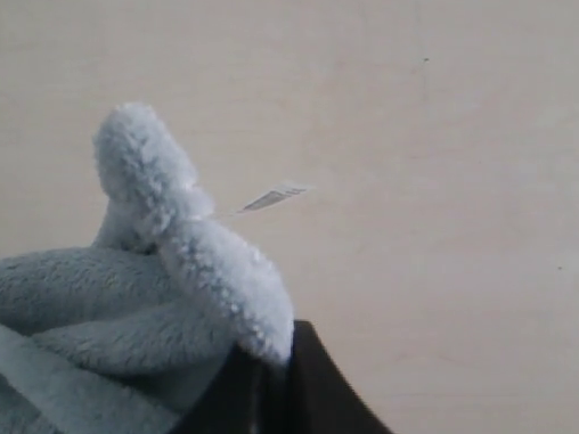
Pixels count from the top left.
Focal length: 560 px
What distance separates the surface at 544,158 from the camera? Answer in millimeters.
Approximately 359 millimetres.
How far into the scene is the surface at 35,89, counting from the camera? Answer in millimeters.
Approximately 292 millimetres.
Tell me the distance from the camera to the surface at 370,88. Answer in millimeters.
Approximately 336 millimetres.
